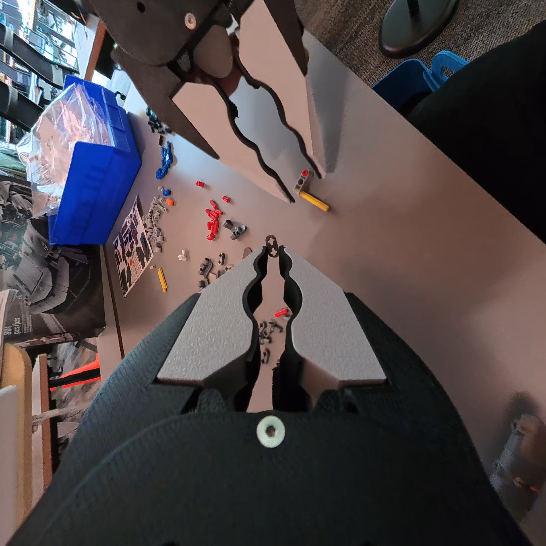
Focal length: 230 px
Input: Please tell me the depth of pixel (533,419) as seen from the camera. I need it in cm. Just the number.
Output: 10.9
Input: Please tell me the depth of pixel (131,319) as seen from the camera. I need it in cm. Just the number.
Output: 45.7
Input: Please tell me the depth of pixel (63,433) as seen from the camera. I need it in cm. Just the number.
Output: 287.9
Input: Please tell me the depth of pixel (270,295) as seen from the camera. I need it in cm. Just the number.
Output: 23.2
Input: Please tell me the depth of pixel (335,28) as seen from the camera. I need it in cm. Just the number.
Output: 101.5
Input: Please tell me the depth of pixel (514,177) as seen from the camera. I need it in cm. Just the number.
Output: 22.6
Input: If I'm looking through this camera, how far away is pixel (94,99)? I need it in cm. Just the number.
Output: 42.8
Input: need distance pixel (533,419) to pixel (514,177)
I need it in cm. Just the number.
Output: 23.2
